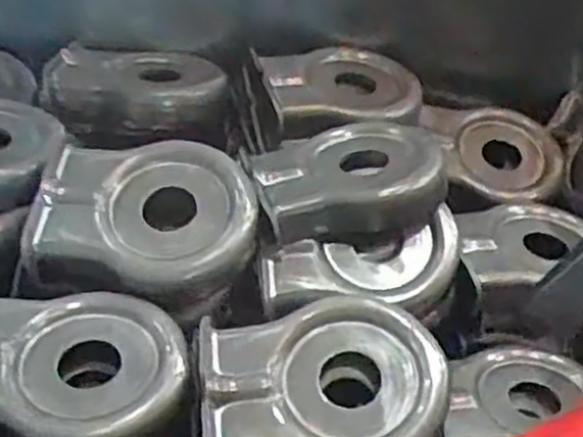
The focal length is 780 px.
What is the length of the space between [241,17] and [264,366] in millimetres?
368

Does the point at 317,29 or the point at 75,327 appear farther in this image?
the point at 317,29

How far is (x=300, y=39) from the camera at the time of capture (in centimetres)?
71.4

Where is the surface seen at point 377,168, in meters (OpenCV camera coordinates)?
(0.053, -0.031, 0.485)

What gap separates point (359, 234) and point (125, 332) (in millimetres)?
150

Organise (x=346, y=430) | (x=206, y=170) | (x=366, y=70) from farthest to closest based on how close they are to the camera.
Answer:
(x=366, y=70) → (x=206, y=170) → (x=346, y=430)

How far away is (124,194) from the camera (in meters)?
0.446

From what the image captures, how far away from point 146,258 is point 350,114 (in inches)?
7.34

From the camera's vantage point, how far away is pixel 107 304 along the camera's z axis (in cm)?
42.2

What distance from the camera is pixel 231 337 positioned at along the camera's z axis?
411 mm

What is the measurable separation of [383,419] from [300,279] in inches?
4.46

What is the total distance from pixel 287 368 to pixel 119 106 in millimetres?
244

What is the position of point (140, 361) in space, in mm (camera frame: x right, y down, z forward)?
(-78, 74, 404)

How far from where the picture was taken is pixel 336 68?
583 millimetres

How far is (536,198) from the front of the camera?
0.570 metres

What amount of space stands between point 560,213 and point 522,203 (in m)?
0.028

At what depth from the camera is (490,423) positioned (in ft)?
1.470

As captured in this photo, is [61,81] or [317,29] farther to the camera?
[317,29]

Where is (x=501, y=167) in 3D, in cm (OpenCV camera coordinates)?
(16.1, -3.9, 59.7)

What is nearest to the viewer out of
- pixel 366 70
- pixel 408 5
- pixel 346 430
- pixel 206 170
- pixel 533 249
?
pixel 346 430

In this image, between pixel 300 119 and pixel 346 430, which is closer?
pixel 346 430

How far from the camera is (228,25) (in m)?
0.676

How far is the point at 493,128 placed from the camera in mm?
612
